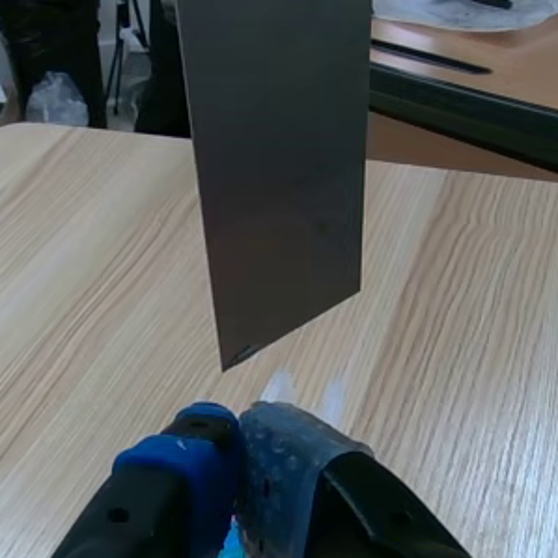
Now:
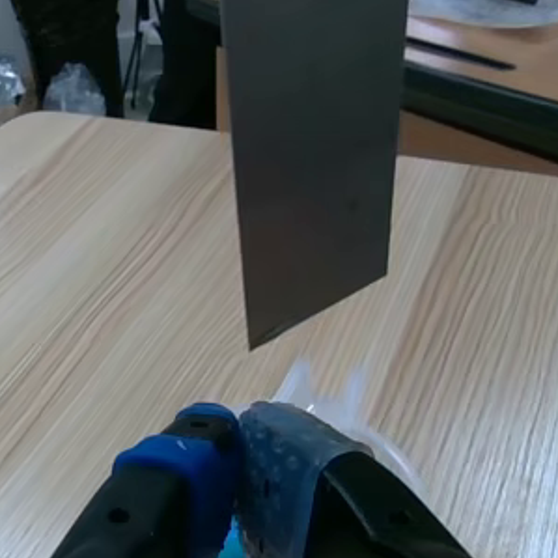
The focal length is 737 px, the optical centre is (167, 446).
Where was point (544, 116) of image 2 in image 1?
[520, 119]
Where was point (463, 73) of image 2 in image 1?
[441, 78]
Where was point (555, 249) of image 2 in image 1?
[534, 252]
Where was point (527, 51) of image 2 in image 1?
[502, 55]
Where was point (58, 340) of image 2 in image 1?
[40, 353]
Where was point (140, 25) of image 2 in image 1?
[121, 32]
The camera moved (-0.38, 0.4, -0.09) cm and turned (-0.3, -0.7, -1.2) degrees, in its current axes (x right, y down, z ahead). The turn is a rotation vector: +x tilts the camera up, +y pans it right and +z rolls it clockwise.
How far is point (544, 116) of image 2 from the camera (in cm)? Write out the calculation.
Same point in image 1: (520, 119)
Lens distortion: small
Corrected for the turn = (520, 119) rotated by (0.3, 0.7, 1.2) degrees = (539, 120)
Shift in x = 539 - 544 = -5 px, too small to triangulate
Estimated depth ≈ 60.4 cm
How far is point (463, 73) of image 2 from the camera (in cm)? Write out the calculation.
Same point in image 1: (441, 78)
Lens distortion: small
Corrected for the turn = (441, 78) rotated by (0.3, 0.7, 1.2) degrees = (460, 77)
Shift in y = 77 - 73 = 4 px, too small to triangulate
Estimated depth ≈ 65.2 cm
